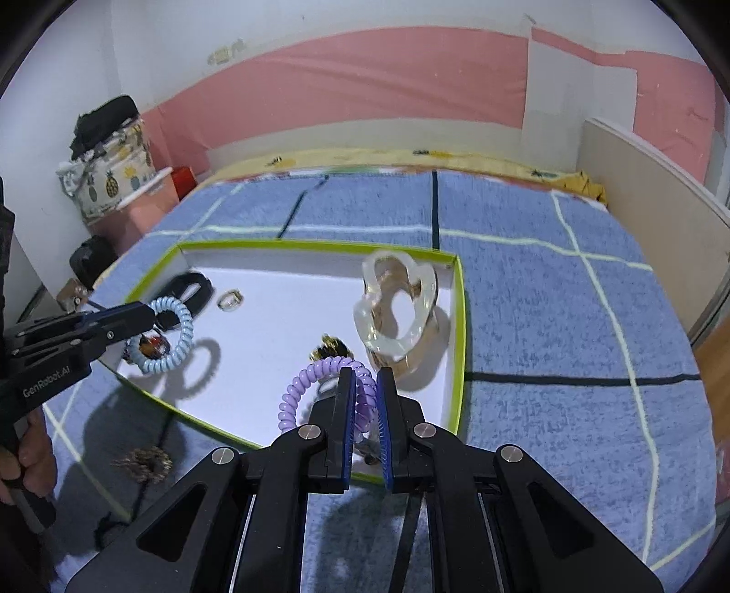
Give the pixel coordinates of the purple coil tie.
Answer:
(310, 387)

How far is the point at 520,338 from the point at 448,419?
89mm

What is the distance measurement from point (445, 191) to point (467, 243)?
0.096 m

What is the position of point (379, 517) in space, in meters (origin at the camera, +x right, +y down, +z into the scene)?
(0.008, 0.103, 0.109)

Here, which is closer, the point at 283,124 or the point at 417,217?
the point at 417,217

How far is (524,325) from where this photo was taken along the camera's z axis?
0.180 m

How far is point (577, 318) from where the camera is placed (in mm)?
178

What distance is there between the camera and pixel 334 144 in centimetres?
121.7

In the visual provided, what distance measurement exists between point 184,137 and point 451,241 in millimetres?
1879

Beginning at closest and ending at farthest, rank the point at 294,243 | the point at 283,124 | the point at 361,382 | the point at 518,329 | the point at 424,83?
the point at 361,382
the point at 518,329
the point at 294,243
the point at 424,83
the point at 283,124

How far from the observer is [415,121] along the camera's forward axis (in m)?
1.046

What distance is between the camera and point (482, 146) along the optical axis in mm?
1046

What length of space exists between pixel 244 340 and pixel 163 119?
198.8 centimetres

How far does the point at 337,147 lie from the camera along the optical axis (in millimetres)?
1227

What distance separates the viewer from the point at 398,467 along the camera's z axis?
67 millimetres

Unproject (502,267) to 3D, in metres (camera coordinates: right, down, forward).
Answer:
(0.121, -0.034, 0.224)

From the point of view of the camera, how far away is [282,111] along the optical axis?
1117mm

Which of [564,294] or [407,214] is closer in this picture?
[564,294]
